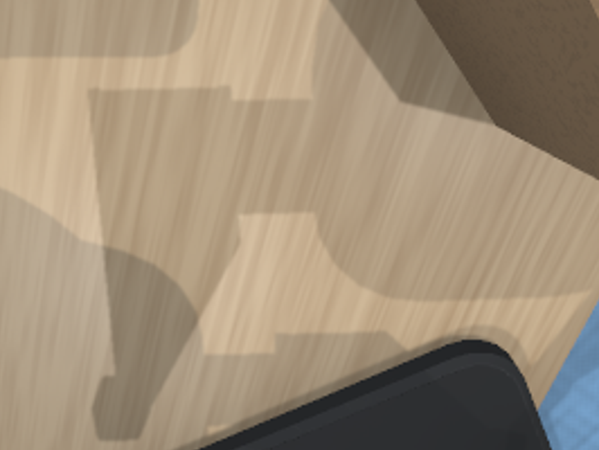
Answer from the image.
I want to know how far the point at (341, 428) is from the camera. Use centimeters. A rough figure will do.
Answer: 11 cm.
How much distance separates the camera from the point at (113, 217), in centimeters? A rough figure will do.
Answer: 11 cm.
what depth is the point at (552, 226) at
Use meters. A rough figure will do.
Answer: 0.11 m.
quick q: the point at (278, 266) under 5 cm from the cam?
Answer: No.
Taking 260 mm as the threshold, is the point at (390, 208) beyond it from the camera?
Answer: No.
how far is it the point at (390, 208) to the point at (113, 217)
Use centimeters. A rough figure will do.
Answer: 5 cm.
